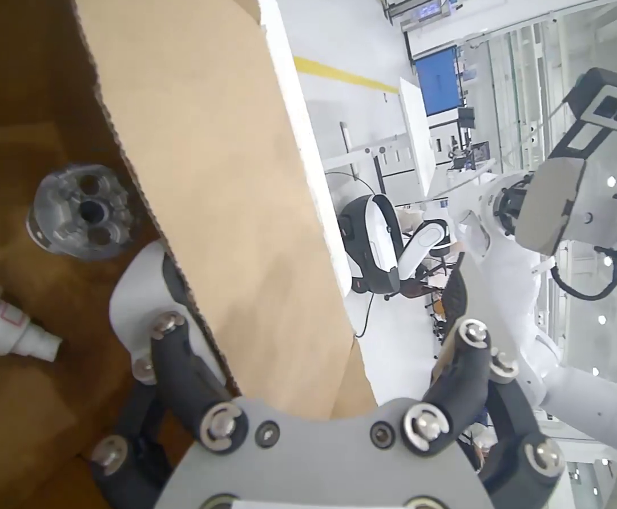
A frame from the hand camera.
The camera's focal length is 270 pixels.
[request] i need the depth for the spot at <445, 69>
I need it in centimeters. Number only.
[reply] 530.0
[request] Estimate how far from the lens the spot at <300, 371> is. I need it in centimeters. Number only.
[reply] 15.8
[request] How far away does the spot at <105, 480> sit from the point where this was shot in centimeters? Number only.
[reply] 6.3
